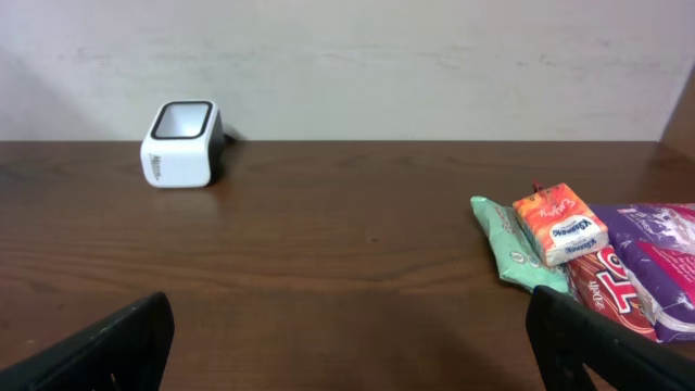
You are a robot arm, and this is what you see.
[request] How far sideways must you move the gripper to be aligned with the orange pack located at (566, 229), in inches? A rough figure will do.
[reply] 8 inches to the right.
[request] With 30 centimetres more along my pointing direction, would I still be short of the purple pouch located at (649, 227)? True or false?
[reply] False.
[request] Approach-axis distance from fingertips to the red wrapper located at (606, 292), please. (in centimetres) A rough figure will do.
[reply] 15 centimetres.
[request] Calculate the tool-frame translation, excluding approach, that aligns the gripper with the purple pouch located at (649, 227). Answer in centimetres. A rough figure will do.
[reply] 28 centimetres to the right, 9 centimetres down.
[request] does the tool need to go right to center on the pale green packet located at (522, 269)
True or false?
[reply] True.
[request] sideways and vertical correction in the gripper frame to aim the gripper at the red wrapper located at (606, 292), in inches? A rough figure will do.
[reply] 8 inches to the right, 5 inches down.
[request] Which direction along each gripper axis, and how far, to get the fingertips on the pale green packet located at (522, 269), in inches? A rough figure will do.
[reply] 6 inches to the right, 5 inches down, 7 inches forward.
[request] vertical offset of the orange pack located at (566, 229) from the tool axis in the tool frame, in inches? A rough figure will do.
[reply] 3 inches down.
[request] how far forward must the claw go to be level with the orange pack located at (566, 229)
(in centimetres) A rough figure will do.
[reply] 20 centimetres.
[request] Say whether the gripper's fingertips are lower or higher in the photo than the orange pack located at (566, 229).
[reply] Lower.
